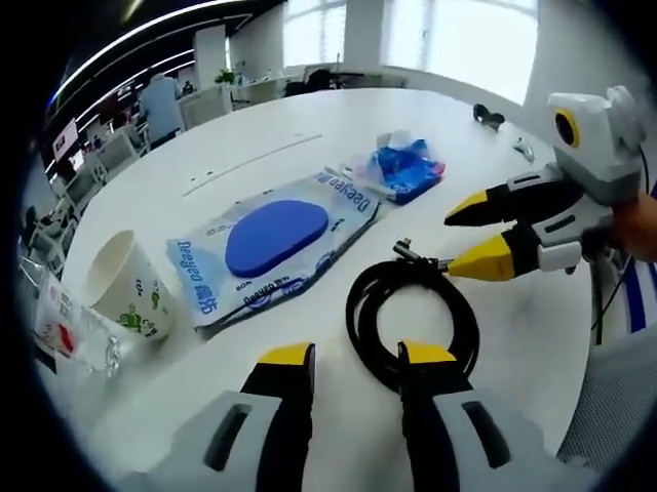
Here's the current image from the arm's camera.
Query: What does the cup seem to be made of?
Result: Paper
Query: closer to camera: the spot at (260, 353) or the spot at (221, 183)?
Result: The spot at (260, 353)
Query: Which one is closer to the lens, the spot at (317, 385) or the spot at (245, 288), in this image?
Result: The spot at (317, 385)
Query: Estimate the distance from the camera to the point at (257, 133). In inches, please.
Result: About 16.8 in
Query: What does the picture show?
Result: A fisheye view of a round white table in an office, with two yellow-tipped grippers near a coiled black cable, a paper cup, a blue object on a plastic packet and a crumpled blue wrapper.
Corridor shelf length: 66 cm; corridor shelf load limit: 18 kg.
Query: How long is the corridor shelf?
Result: The corridor shelf is 66 cm long.
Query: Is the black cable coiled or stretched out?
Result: The black cable is coiled.
